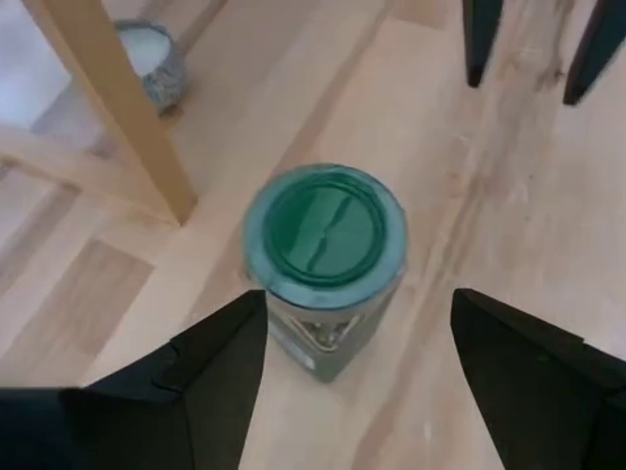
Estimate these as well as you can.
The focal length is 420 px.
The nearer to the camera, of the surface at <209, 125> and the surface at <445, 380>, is the surface at <445, 380>.
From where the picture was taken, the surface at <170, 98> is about 0.26 m away.
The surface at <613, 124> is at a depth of 0.27 m.
